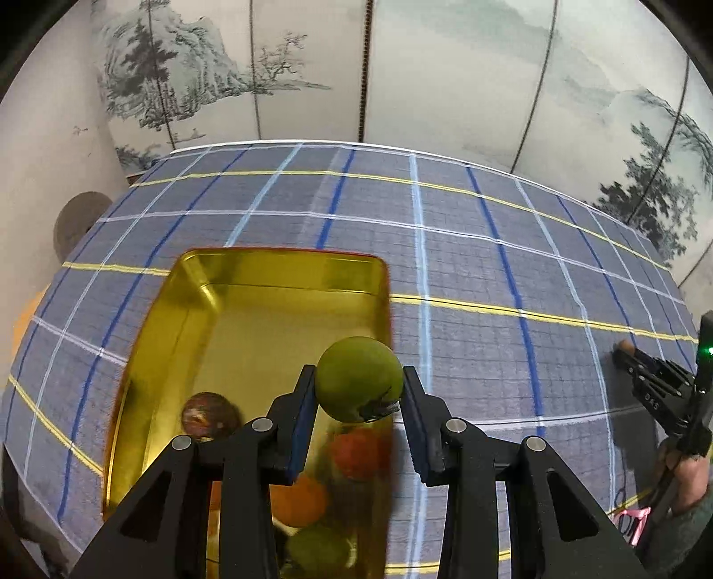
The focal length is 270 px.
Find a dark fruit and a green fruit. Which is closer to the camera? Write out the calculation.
Dark fruit: pixel (209, 417), depth ≈ 14.5 cm
Green fruit: pixel (360, 374), depth ≈ 9.5 cm
Depths: 9.5 < 14.5
Closer to the camera: green fruit
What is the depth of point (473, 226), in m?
0.32
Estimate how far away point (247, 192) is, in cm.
33.9
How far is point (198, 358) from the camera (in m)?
0.19
